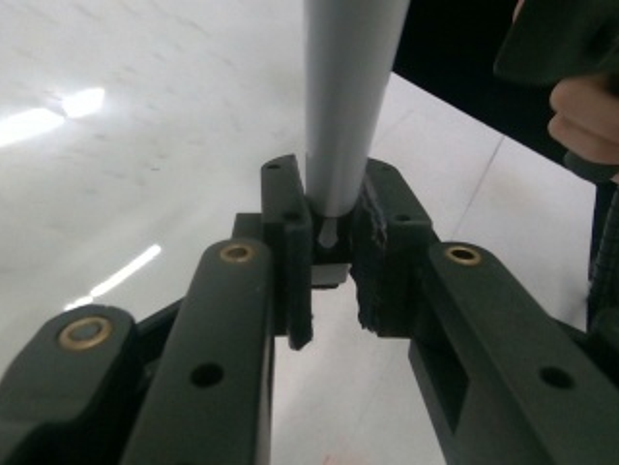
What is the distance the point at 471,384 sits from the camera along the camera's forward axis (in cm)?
6.4

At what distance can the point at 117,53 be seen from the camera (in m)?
0.17

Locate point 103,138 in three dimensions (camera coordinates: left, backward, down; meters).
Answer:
(0.078, -0.157, -0.036)

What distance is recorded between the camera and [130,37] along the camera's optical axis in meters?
0.17

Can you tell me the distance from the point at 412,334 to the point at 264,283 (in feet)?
0.12

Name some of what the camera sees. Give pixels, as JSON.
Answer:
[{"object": "grey marker", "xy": [341, 107]}]

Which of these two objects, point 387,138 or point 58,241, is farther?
point 387,138

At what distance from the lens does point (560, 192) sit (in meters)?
0.43

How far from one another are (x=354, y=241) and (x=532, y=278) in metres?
0.28

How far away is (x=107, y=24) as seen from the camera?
0.16 meters

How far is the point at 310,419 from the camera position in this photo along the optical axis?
0.19 metres

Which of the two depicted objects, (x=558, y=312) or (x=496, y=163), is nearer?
(x=558, y=312)

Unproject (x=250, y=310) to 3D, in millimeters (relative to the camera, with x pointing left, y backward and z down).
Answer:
(9, -65, 12)

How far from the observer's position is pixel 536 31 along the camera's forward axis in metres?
0.10

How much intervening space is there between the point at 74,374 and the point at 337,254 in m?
0.07

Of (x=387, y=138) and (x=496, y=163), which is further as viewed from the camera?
(x=496, y=163)

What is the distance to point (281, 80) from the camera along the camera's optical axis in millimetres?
241

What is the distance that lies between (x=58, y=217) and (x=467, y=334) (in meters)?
0.14
